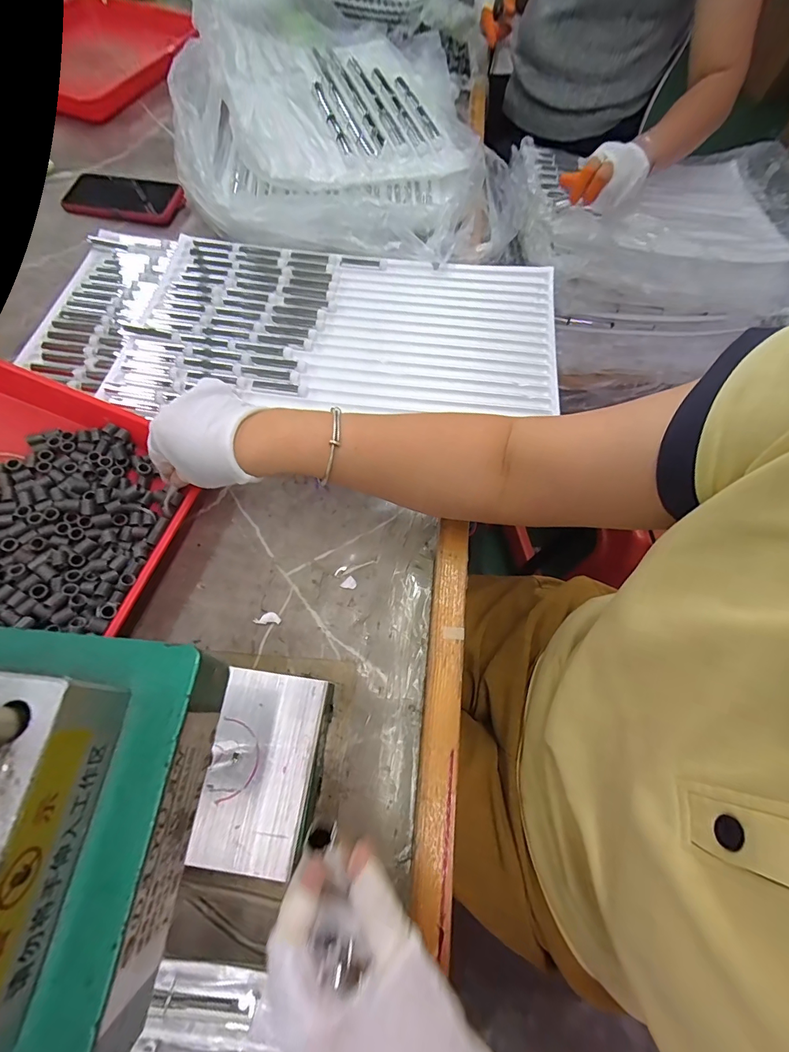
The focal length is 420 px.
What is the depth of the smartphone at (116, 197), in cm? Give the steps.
Edges: (66, 192), (184, 207)
Actual span parallel to the image plane ≈ 17.6 cm
Apparent span = √((184 − 66)² + (207 − 192)²) = 119 px
Depth = focal length × actual span / apparent span = 420 × 17.6 / 119 = 62.1 cm
